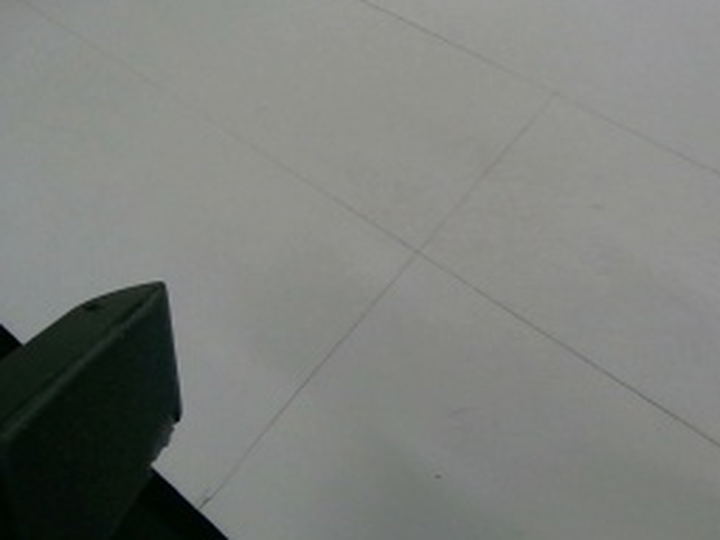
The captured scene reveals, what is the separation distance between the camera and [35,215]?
0.817 feet

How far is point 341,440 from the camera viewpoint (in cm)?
19.2

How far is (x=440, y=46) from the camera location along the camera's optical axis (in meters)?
0.27

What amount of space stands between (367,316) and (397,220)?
0.04 m

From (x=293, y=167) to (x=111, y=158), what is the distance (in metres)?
0.08

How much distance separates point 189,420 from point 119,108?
14.5 centimetres

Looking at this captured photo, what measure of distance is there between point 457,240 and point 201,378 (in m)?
0.10

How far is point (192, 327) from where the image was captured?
21.8cm

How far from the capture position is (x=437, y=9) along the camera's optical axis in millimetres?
277

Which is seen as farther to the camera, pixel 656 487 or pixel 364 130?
pixel 364 130

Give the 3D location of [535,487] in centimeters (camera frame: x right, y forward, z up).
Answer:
(5.3, 17.8, -6.5)

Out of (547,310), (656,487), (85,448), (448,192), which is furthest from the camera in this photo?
(448,192)

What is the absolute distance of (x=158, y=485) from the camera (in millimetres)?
194

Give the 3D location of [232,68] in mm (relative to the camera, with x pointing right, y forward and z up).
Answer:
(-56, 274, 88)

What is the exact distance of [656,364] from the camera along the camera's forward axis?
190mm

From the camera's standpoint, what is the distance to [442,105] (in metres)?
0.25

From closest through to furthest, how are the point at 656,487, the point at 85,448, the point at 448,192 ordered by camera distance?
the point at 85,448, the point at 656,487, the point at 448,192

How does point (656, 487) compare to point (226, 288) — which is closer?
point (656, 487)

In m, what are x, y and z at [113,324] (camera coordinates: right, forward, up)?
(-0.031, 0.080, -0.007)

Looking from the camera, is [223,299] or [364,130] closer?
[223,299]

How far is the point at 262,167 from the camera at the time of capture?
247 millimetres

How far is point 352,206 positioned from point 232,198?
0.05 meters

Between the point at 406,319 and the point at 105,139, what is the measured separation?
0.15 m
